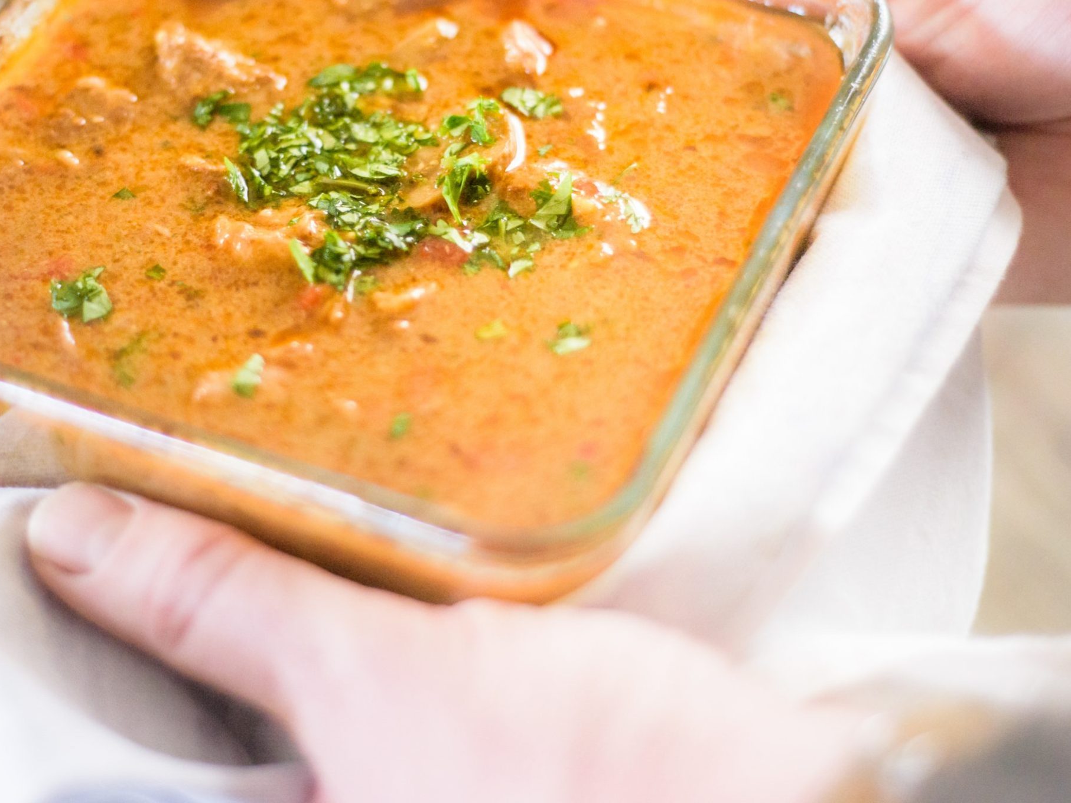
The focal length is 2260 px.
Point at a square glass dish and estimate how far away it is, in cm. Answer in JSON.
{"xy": [274, 484], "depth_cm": 38.0}
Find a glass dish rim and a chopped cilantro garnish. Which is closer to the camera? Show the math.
Glass dish rim: pixel (331, 482), depth ≈ 37.7 cm
Chopped cilantro garnish: pixel (338, 167), depth ≈ 43.7 cm
Depths: 37.7 < 43.7
Answer: glass dish rim
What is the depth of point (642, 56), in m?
0.461
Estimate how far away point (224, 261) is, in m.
0.426
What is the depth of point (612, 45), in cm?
46.3
